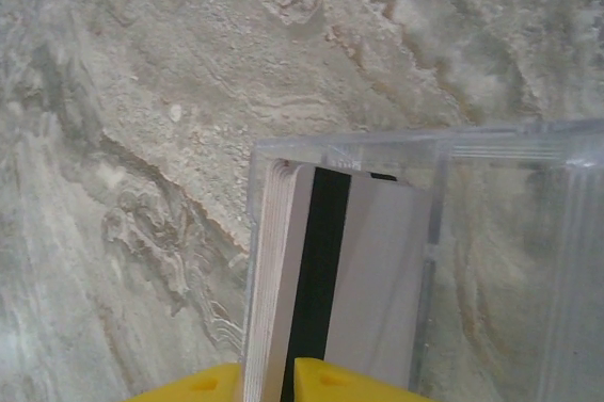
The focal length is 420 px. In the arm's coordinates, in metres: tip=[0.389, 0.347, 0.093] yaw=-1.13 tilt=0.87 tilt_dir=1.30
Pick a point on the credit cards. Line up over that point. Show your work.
Credit cards: pixel (273, 275)
Where the gripper would land: (274, 377)
Error right in the picture ≈ -0.001 m
Error up in the picture ≈ 0.023 m
Picture right, in the arm's axes = (cos(yaw), sin(yaw)) = (cos(-1.13), sin(-1.13)) = (0.427, -0.904)
Picture up, in the arm's axes = (-sin(yaw), cos(yaw)) = (0.904, 0.427)
Move = error right × picture right + error up × picture up = -0.001 × (0.427, -0.904) + 0.023 × (0.904, 0.427) = (0.020, 0.011) m
New position = tip + move = (0.389, 0.347) + (0.020, 0.011) = (0.409, 0.358) m
Distance to move = √(0.020² + 0.011²) = 0.023 m
Lined up before the move (within 0.02 m)? 0.023 ≥ 0.02, so no
